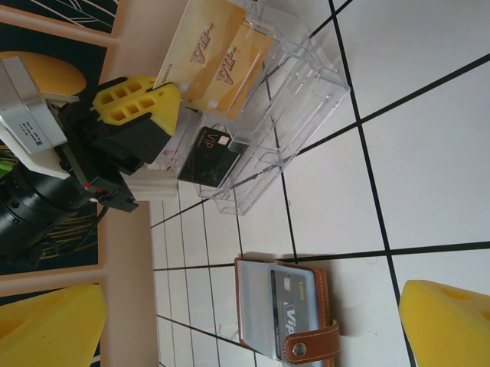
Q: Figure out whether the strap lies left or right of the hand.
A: right
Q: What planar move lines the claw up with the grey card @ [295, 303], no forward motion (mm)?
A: right 43 millimetres, down 141 millimetres
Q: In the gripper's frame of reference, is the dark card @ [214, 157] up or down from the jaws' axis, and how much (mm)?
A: down 46 millimetres
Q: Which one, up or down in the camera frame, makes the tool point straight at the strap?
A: down
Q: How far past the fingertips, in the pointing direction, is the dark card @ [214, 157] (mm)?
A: ~239 millimetres
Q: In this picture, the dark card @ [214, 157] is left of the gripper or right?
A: left
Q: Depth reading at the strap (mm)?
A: ~217 millimetres
